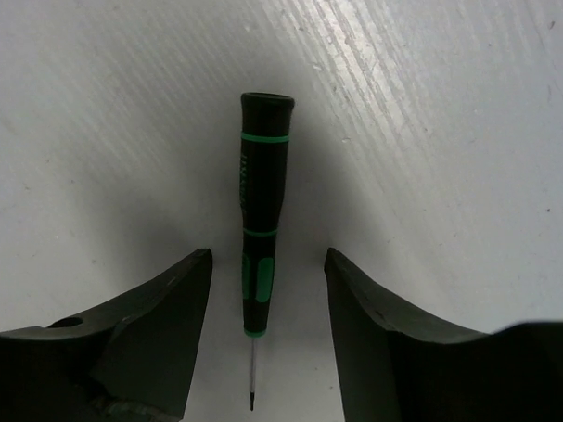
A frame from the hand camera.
Along the camera's viewing axis, pixel (387, 370) is 66 millimetres out.
The estimated depth of pixel (73, 161) from the camera is 137 millimetres.
Of pixel (351, 83) and pixel (367, 393), the one sitting further away is pixel (351, 83).
